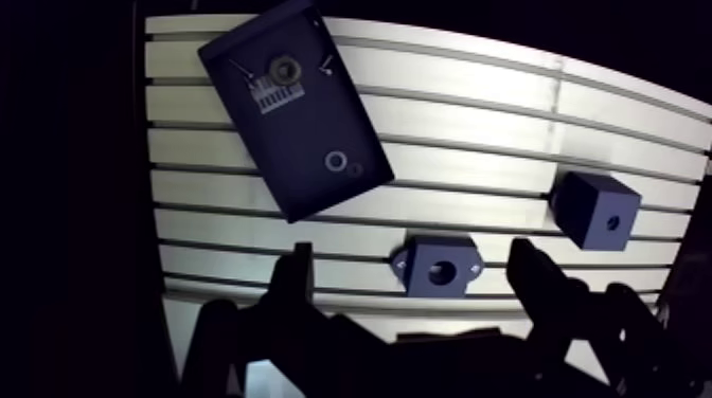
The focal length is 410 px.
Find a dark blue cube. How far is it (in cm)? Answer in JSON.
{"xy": [594, 202], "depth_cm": 39.3}
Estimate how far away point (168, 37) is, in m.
0.393
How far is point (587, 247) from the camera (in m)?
0.412
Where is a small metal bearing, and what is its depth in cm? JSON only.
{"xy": [285, 68], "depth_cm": 39.6}
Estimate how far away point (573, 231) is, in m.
0.431
